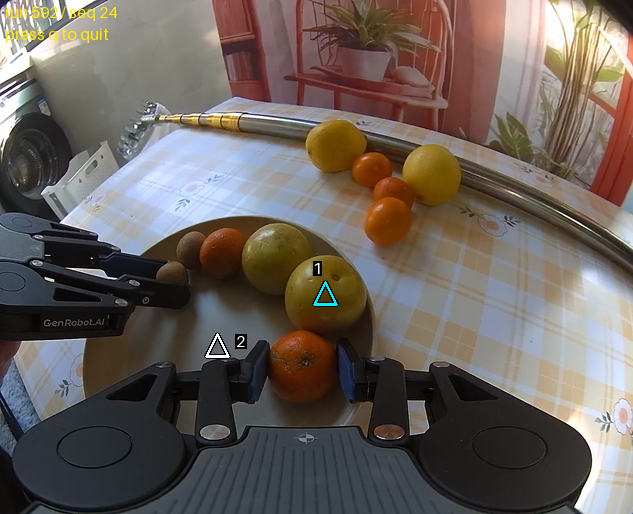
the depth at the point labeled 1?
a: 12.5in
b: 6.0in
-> b
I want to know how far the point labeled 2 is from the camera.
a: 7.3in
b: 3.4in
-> a
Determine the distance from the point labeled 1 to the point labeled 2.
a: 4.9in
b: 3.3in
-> b
